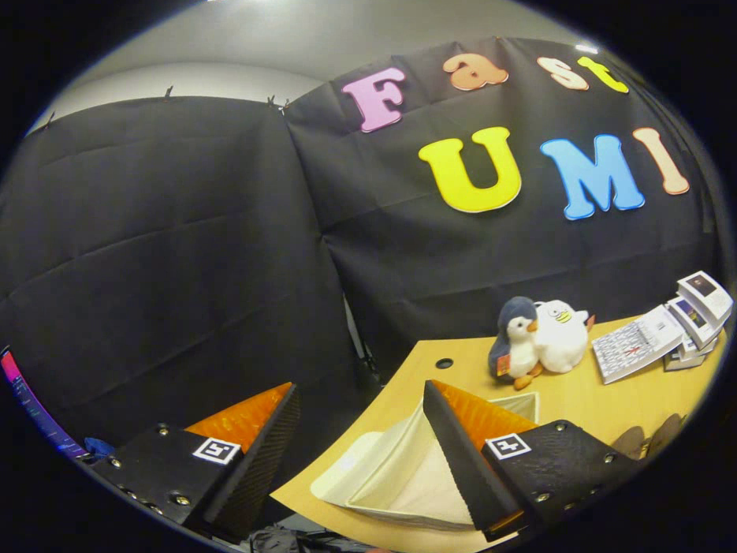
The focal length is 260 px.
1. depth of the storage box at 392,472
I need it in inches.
10.6
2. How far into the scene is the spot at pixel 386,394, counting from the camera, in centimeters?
67.0
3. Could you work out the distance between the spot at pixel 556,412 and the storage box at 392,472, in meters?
0.369
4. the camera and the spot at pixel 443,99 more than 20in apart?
yes
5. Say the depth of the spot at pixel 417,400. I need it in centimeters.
59.9
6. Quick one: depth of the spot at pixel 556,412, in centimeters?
35.6
